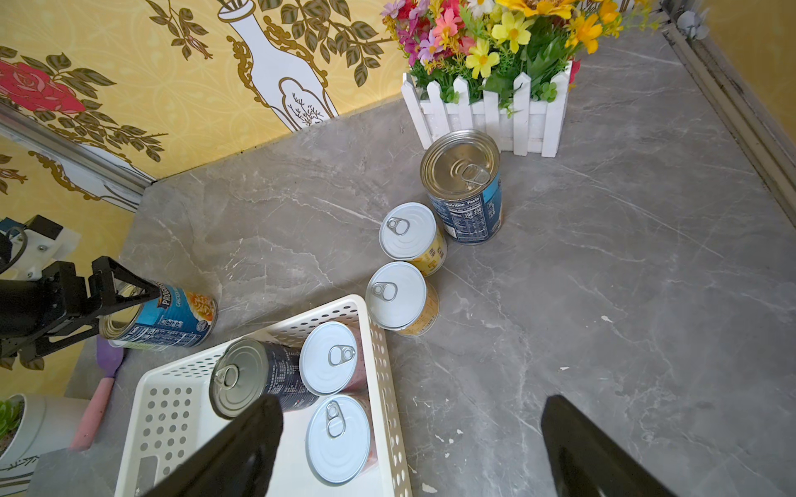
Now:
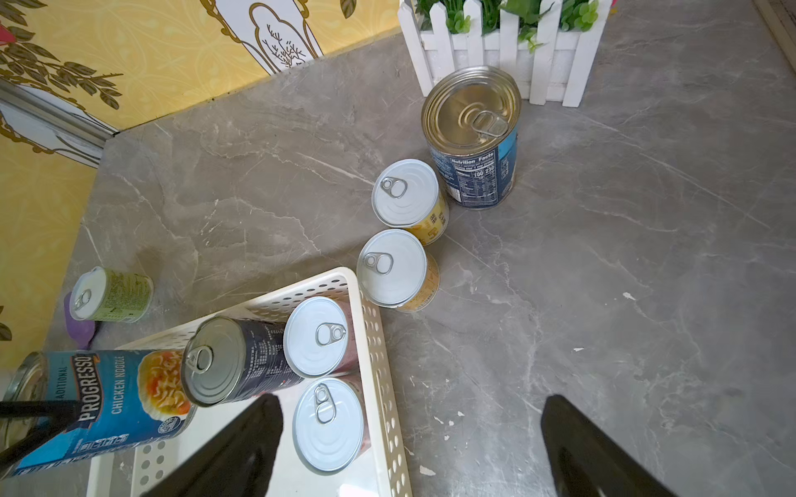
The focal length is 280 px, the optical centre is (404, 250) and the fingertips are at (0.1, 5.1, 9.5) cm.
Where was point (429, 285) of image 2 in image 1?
[429, 311]
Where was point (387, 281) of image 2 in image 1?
[392, 307]
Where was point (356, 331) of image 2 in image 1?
[365, 353]
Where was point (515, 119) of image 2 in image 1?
[495, 170]
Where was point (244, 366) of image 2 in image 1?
[266, 382]
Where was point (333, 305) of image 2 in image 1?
[344, 329]
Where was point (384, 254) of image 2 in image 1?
[390, 284]
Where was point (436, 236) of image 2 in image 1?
[435, 268]
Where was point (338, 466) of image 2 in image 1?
[345, 479]
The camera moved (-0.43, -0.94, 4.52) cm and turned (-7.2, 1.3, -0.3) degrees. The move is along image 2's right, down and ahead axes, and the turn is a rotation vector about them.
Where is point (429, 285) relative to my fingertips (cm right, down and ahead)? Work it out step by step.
Same point in image 1: (429, 311)
Lens distortion: small, but non-square pixels can throw off triangulation
Estimated depth ≈ 29.2 cm
Right of the camera ≈ 2.6 cm
Down from the camera ≈ 3.5 cm
Offset = (right, down, depth) − fingertips = (2.6, 3.5, 29.2) − (0.1, 5.1, 9.5) = (2.5, -1.6, 19.7) cm
Between the fingers? no
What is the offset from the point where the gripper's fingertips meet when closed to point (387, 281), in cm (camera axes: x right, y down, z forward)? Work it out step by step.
Same point in image 1: (392, 307)
Lens distortion: small, but non-square pixels can throw off triangulation
Estimated depth ≈ 28.1 cm
Right of the camera ≈ -1.8 cm
Down from the camera ≈ 2.9 cm
Offset = (right, down, depth) − fingertips = (-1.8, 2.9, 28.1) − (0.1, 5.1, 9.5) = (-1.9, -2.2, 18.6) cm
Between the fingers? no
